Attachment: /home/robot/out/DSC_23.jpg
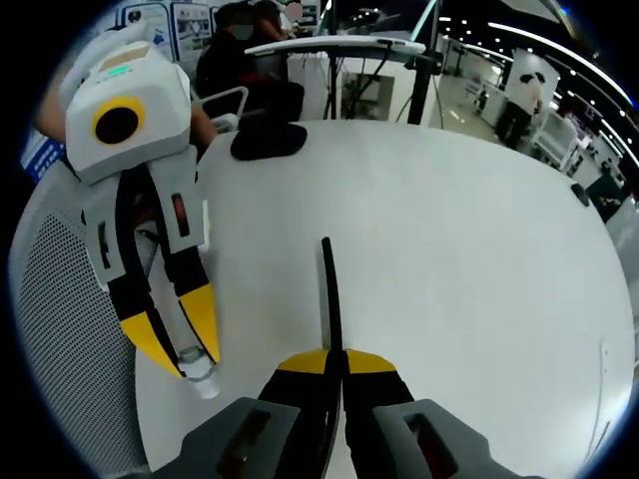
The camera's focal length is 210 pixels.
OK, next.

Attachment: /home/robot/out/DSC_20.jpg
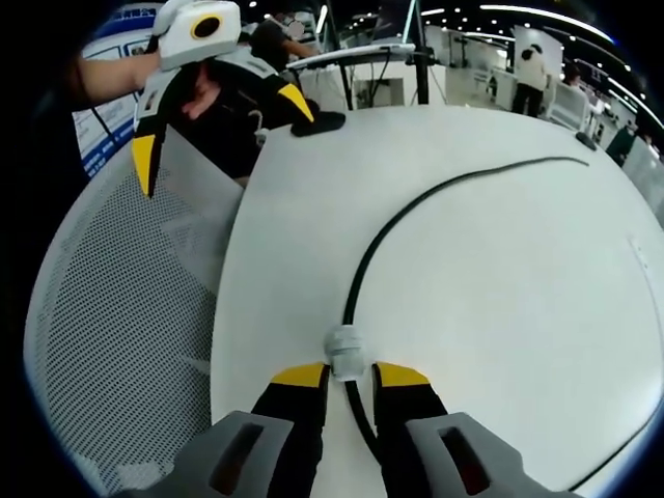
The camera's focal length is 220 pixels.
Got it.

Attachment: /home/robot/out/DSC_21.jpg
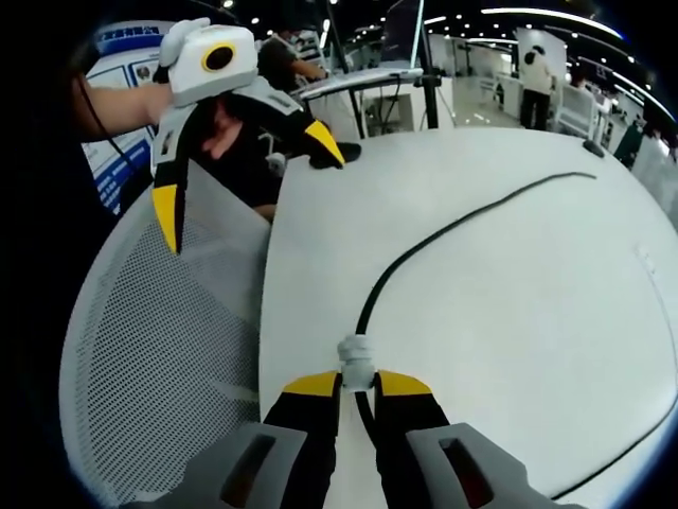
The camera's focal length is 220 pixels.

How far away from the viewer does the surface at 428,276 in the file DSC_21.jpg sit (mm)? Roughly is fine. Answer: 204 millimeters
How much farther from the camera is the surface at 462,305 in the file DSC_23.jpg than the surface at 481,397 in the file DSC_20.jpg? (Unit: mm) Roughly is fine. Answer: 42 millimeters
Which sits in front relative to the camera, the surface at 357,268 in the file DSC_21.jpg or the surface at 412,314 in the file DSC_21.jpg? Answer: The surface at 412,314 in the file DSC_21.jpg
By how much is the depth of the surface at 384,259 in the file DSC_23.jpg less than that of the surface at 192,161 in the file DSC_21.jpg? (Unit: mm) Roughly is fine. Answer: 62 millimeters
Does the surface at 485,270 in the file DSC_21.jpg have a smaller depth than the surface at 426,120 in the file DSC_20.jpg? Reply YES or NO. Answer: YES
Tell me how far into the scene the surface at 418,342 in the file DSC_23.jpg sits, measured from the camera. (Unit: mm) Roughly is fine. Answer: 123 millimeters
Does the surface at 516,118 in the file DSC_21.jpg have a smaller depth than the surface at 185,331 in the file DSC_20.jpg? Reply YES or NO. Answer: NO
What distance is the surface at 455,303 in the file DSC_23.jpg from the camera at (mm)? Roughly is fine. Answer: 136 millimeters
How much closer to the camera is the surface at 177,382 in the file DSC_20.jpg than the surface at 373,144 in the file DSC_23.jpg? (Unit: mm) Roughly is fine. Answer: 125 millimeters
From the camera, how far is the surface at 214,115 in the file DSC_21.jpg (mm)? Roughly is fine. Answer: 158 millimeters
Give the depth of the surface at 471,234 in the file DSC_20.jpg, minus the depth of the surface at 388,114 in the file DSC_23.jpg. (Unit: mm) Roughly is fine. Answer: -1253 millimeters
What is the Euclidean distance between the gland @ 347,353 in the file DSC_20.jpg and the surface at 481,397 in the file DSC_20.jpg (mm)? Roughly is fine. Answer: 91 millimeters
